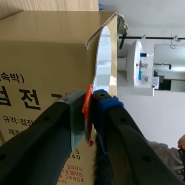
<question>What's the z-distance of the cardboard box at pixel <31, 57> from the camera? I need it in inches.</question>
<answer>5.6 inches</answer>
<question>What's the z-distance of point <57, 22> from the camera? I need it in inches.</question>
<answer>6.8 inches</answer>
<question>What's the z-distance of point <146, 155> from the camera? I need it in inches.</question>
<answer>2.6 inches</answer>
<question>What's the z-distance of point <59, 23> from the camera? I need it in inches.</question>
<answer>6.7 inches</answer>
